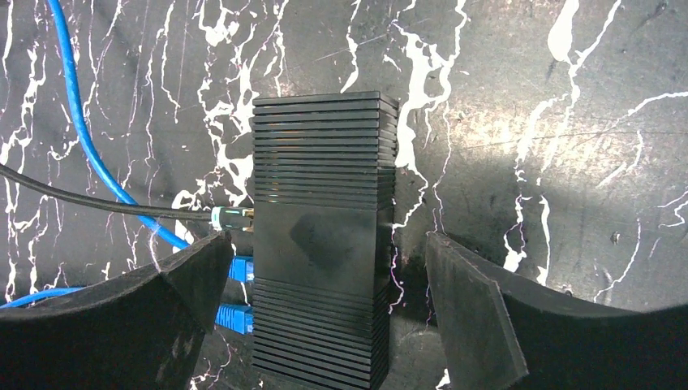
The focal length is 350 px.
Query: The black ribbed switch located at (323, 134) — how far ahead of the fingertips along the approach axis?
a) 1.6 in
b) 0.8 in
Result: a
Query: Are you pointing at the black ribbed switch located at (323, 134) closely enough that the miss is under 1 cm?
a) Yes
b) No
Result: b
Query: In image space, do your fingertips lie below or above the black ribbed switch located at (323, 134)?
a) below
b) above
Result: a
